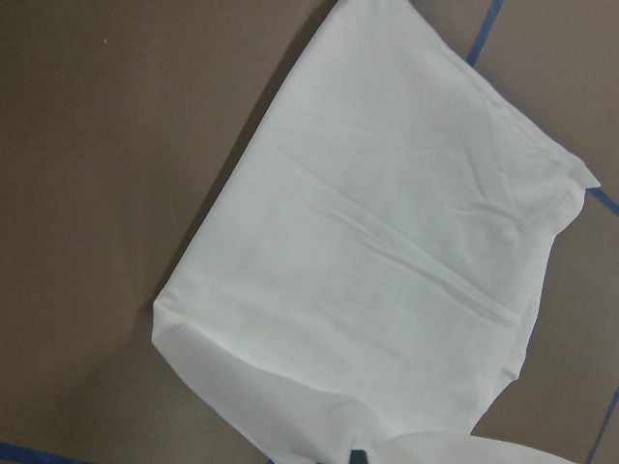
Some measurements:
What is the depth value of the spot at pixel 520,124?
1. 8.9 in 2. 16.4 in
2.
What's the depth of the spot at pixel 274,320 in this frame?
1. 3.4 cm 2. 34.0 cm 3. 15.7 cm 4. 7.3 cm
2.
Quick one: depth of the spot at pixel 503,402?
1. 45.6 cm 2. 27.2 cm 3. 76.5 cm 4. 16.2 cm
1.
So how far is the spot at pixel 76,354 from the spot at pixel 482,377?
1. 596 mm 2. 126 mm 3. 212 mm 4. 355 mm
4.
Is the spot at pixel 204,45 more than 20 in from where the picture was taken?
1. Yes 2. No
2.
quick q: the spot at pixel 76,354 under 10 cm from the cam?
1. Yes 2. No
2.
